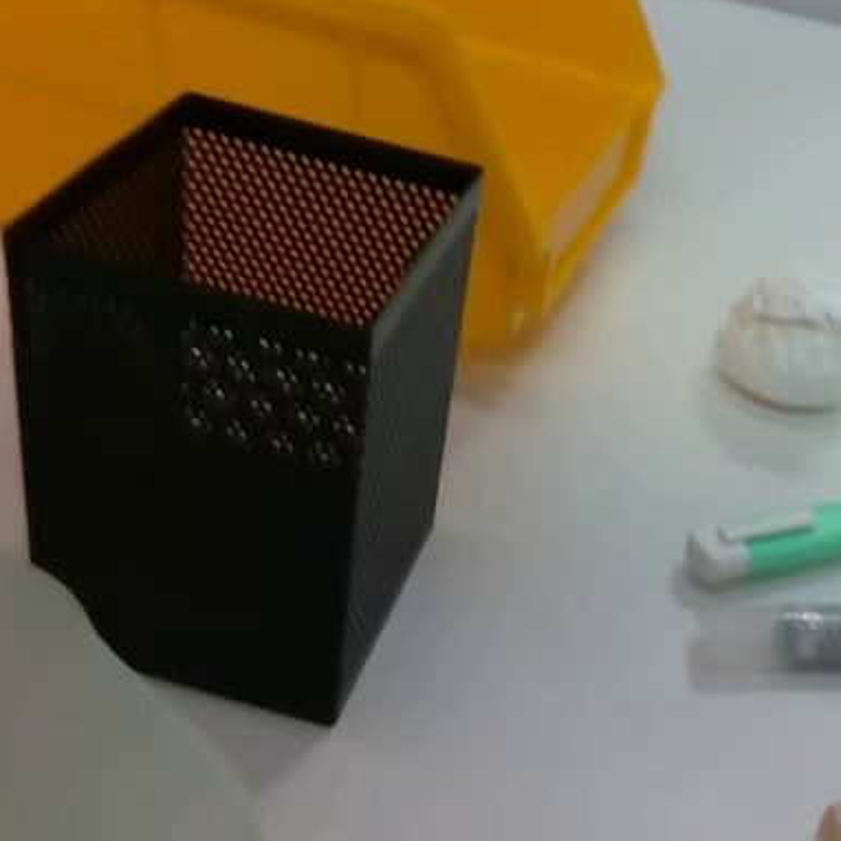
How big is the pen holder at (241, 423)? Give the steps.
Actual span ≈ 12.6 cm
Edge pixels: (175, 682), (257, 113)
Span in pixels = √((257 − 175)² + (682 − 113)²) = 575 px
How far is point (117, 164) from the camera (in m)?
0.275
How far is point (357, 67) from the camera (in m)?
0.356
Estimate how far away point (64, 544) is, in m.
0.280
